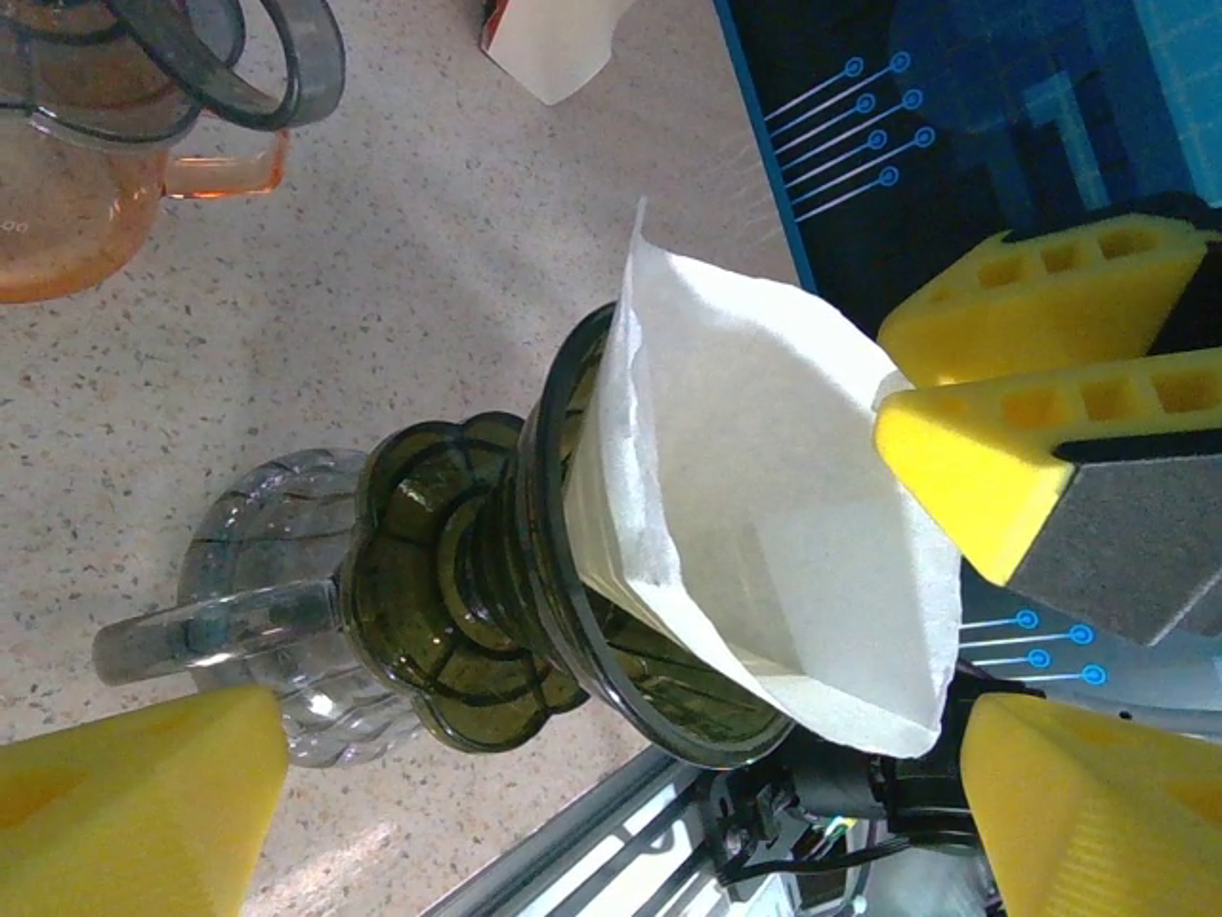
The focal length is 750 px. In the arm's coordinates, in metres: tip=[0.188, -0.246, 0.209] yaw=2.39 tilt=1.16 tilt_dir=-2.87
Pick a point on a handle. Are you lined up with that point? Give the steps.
Handle: pixel (210, 631)
Where the gripper would land if lowered vertically: (98, 755)
Offset right in the image ≈ -0.003 m
Offset up in the image ≈ 0.027 m
Image right, in the arm's axes = (cos(yaw), sin(yaw)) = (cos(2.39), sin(2.39)) = (-0.731, 0.683)
Image up, in the arm's axes = (-sin(yaw), cos(yaw)) = (-0.683, -0.731)
Move = offset right * image right + offset up * image up = -0.003 * (-0.731, 0.683) + 0.027 * (-0.683, -0.731) = (-0.016, -0.022) m
Target = tip + move = (0.188, -0.246) + (-0.016, -0.022) = (0.172, -0.268) m
Length of the move = sqrt((-0.016)^2 + (-0.022)^2) = 0.027 m
Lined up (within 0.02 m)? 0.027 >= 0.02, so no
